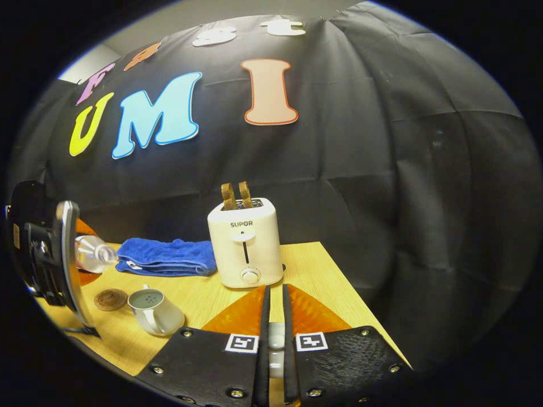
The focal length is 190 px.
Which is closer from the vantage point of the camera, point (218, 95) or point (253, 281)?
point (253, 281)

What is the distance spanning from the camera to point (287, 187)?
0.521 meters

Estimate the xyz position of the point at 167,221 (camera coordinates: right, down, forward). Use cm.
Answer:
(-32.9, 6.2, 50.4)

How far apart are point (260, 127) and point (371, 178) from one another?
1.174 ft

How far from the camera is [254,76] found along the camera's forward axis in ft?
1.489

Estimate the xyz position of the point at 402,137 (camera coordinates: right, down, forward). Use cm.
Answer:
(33.9, -19.8, 35.2)

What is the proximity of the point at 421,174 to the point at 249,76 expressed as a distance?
1.959 ft

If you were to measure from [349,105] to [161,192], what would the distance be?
0.658 metres

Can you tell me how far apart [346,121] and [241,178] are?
37.5 centimetres

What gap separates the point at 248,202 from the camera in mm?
369

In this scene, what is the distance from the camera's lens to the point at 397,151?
375 mm

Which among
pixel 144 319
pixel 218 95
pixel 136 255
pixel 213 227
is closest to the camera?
pixel 144 319

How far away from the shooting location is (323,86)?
0.473 meters

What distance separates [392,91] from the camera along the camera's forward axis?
1.107 ft

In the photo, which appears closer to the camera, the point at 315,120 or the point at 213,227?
the point at 213,227

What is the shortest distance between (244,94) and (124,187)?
20.72 inches

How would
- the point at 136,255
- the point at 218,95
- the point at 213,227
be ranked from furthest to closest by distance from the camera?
1. the point at 218,95
2. the point at 136,255
3. the point at 213,227

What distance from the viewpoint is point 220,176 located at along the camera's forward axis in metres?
0.500

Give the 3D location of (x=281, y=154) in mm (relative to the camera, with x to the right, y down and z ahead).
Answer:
(30, -163, 507)

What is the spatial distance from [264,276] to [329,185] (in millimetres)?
346

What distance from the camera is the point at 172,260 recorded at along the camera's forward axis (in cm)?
36.7

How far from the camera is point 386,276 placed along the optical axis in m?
0.422

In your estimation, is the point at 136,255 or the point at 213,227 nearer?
the point at 213,227
